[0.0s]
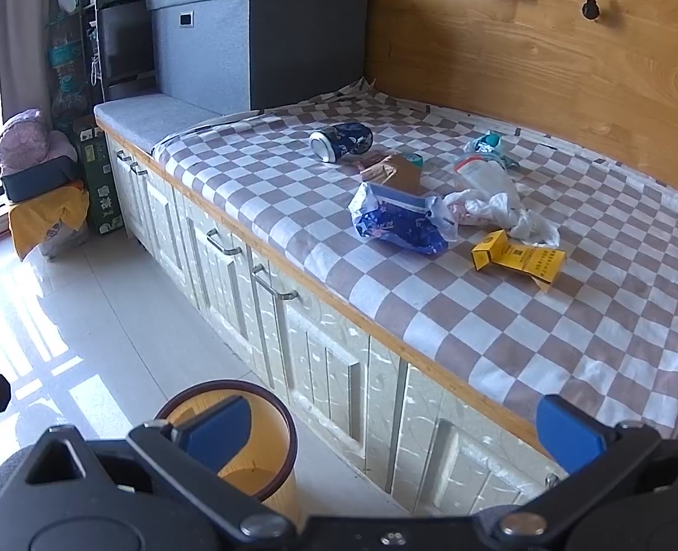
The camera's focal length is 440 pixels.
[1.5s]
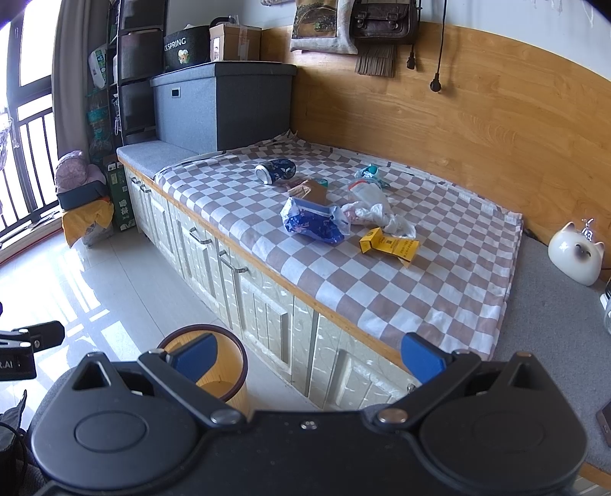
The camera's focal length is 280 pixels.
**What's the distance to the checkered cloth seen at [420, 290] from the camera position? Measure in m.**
Depth: 0.439m.

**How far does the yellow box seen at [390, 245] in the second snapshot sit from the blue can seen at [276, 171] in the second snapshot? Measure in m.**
Approximately 0.392m.

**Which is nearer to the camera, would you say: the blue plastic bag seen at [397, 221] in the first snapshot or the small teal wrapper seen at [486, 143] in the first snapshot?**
Looks like the blue plastic bag.

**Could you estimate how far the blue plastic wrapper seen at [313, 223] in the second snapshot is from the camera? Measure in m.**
I'd say 0.515m.

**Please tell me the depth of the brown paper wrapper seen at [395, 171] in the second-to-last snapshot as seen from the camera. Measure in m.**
0.577m.

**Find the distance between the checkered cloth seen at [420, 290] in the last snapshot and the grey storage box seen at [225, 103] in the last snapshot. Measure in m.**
I'd say 0.858m.

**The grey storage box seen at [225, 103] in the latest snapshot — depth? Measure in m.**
About 0.834m.

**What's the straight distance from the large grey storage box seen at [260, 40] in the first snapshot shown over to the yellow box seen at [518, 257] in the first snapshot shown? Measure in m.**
Approximately 0.755m.

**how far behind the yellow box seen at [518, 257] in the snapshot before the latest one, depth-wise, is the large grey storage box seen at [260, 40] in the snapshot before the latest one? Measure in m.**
That's about 0.410m.

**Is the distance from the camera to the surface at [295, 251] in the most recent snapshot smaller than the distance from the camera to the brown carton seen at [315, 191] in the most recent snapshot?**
yes

